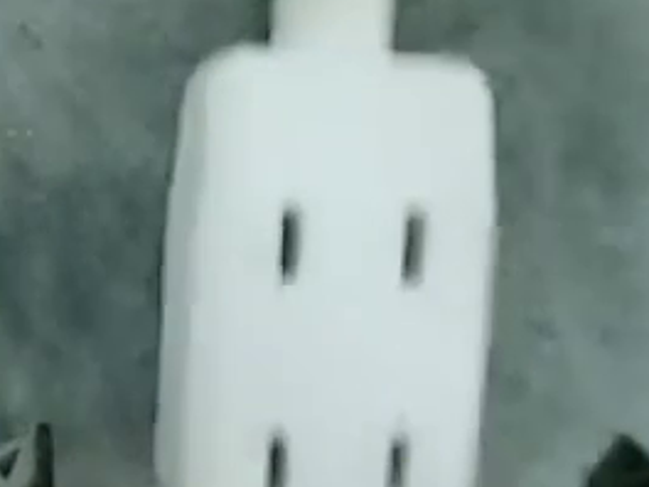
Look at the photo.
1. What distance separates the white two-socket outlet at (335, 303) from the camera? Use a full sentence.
Along the camera's viewing axis, the white two-socket outlet at (335, 303) is 4.2 in out.
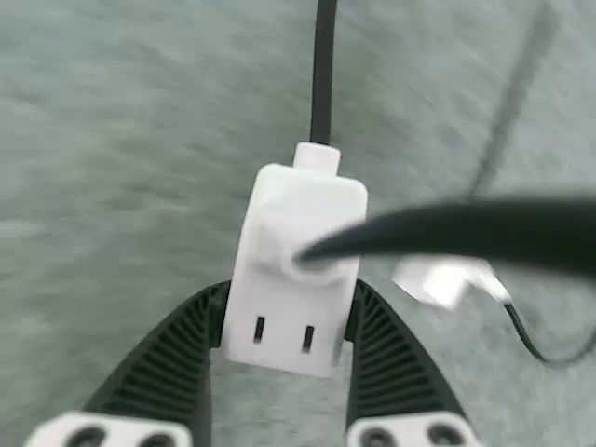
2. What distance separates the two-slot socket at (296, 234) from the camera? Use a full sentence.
Along the camera's viewing axis, the two-slot socket at (296, 234) is 4.3 in out.
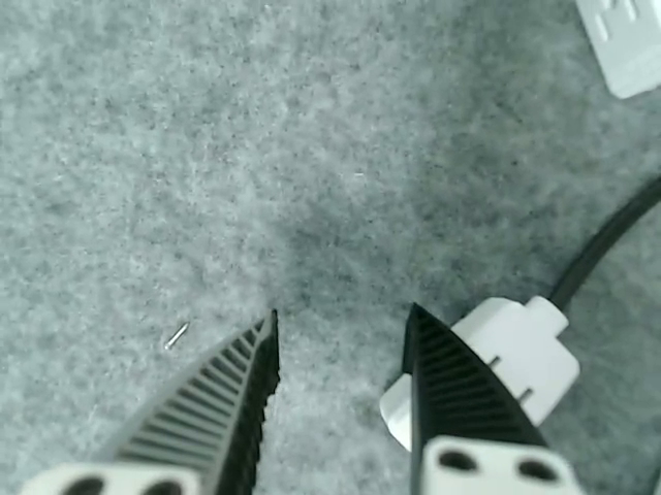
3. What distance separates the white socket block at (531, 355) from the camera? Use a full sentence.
Along the camera's viewing axis, the white socket block at (531, 355) is 4.9 in out.
